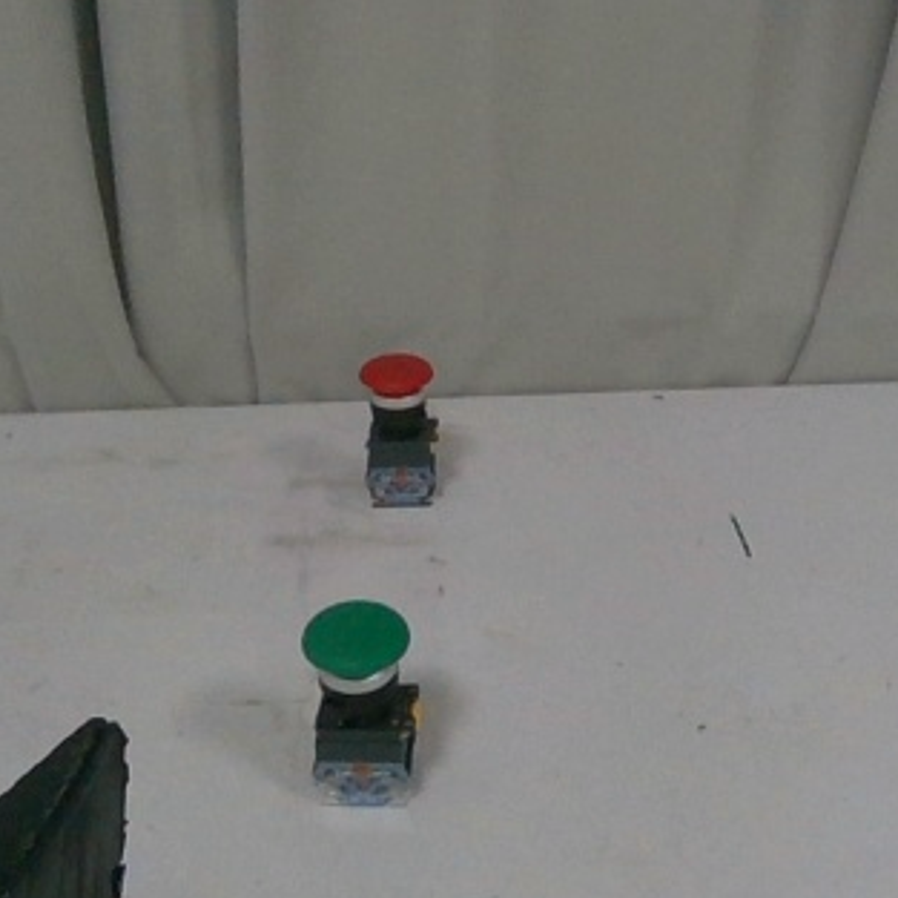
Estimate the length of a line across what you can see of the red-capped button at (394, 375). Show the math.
Physical size ~ 3.6 cm
Endpoints: (360, 375), (431, 375)
Size in pixels = 431 - 360 = 71 px
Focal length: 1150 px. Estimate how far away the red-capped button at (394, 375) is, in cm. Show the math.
Depth = focal length * physical size / size in pixels = 1150 * 3.6 / 71 = 58.3 cm
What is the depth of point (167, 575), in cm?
56.1
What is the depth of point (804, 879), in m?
0.398
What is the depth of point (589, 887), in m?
0.397
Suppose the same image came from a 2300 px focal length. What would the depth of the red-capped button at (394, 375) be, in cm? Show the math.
Depth = focal length * physical size / size in pixels = 2300 * 3.6 / 71 = 116.6 cm
